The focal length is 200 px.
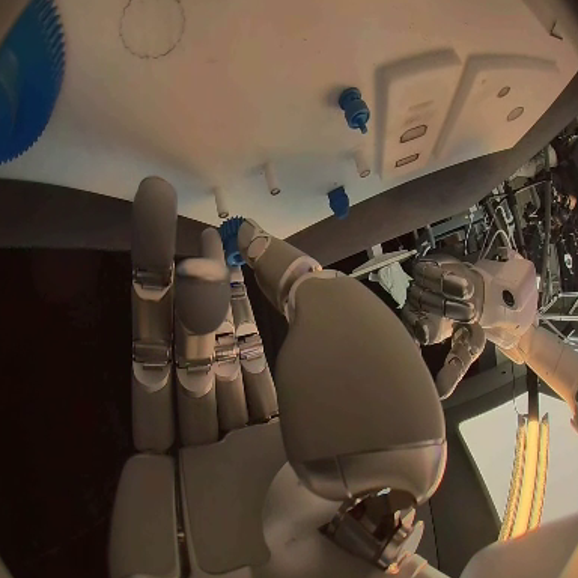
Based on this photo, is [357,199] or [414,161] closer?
[414,161]

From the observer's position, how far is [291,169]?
15.0 cm

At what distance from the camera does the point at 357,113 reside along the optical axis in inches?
3.66

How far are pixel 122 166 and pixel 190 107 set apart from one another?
0.048 m

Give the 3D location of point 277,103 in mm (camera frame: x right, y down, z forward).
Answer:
(-5, -79, 91)

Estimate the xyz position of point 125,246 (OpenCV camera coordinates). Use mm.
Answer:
(-158, -36, 159)

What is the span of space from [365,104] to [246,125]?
66 mm

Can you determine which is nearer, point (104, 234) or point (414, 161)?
point (104, 234)

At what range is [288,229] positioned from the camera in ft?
0.885

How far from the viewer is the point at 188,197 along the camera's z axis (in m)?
0.136

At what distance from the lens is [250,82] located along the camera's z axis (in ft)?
0.247

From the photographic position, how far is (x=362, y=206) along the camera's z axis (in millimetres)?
277

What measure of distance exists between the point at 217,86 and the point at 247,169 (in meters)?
0.063

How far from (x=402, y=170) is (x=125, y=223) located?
0.260 m

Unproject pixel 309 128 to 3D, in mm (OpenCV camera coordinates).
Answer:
(13, -82, 115)

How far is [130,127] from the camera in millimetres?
67

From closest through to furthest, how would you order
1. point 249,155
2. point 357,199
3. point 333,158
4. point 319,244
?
point 249,155
point 333,158
point 357,199
point 319,244

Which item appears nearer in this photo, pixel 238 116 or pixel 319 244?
pixel 238 116

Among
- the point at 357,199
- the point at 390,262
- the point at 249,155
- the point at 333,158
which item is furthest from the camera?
the point at 390,262

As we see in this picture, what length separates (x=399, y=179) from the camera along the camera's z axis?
0.215 meters

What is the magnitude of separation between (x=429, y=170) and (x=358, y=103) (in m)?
0.176

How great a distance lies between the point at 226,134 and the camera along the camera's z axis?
0.099m

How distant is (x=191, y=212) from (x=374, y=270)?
1611 mm
